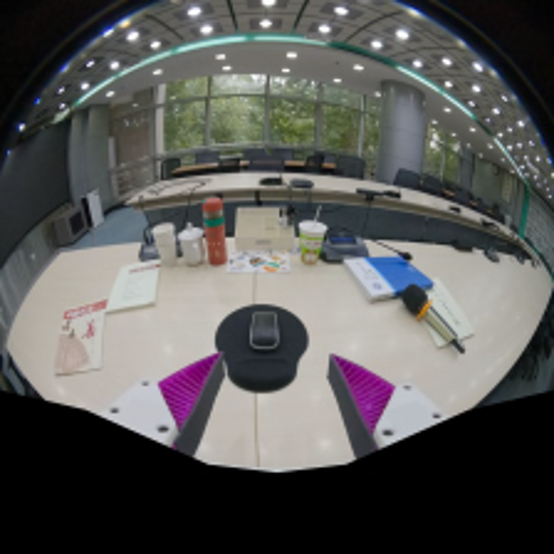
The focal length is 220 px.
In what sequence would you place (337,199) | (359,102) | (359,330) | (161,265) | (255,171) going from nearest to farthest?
(359,330)
(161,265)
(337,199)
(255,171)
(359,102)

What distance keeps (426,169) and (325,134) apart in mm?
2963

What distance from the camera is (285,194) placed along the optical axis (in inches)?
67.47

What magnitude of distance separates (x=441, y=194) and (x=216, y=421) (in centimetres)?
516.8

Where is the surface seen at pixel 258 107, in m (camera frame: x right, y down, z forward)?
(-0.436, -3.888, 3.832)

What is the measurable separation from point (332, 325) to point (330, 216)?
184.4 cm

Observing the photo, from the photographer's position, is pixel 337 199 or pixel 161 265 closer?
pixel 161 265

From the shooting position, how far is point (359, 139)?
447.0 cm

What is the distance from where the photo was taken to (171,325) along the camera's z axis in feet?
1.62

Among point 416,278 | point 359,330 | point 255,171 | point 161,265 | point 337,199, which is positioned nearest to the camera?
point 359,330

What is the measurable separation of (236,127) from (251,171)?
2.74 metres

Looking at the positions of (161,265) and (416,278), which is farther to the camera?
(161,265)

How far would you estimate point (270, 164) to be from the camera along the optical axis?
2.46 meters

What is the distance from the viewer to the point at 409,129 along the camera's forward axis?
267.9 centimetres

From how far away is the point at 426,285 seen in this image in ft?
2.00

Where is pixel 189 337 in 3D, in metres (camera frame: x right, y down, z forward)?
(-0.209, 0.145, 0.469)

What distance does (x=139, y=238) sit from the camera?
98.91 inches

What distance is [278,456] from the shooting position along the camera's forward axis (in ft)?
0.86

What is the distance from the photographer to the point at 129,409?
67 mm

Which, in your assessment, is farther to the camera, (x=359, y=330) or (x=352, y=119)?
(x=352, y=119)

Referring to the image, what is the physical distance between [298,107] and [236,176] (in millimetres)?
3536

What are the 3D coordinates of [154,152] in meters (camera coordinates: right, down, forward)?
(-2.932, -2.967, 3.889)

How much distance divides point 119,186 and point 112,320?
561.5cm
